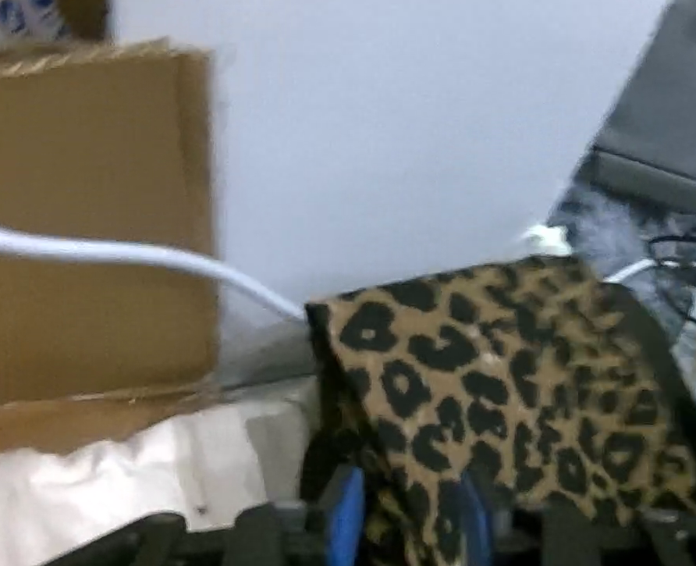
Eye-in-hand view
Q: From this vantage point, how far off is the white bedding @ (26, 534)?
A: 21.8 cm.
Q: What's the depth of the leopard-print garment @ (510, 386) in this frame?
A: 24.7 cm.
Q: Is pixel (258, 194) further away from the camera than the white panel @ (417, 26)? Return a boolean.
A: True
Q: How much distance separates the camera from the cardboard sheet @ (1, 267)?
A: 22.1 cm.
